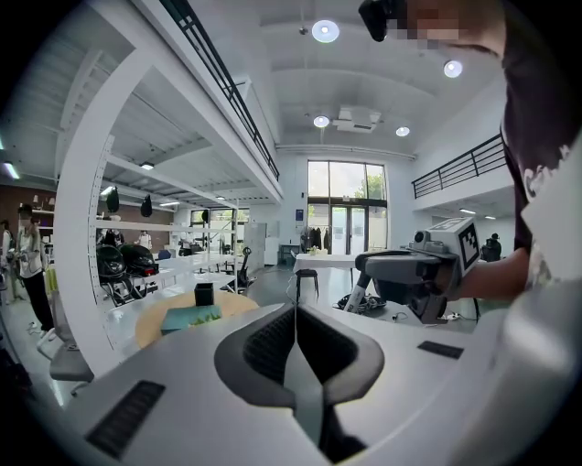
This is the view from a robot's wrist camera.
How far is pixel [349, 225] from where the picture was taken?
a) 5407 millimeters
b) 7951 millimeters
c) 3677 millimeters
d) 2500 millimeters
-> a
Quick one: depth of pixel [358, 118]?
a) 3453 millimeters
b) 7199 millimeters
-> a
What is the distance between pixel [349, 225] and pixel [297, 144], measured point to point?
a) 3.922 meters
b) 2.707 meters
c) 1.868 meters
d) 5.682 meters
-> a
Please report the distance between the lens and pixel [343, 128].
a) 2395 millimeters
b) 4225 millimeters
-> b
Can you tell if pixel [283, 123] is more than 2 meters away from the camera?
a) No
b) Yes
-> b
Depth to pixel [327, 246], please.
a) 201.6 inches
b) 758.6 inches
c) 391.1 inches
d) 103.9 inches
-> a
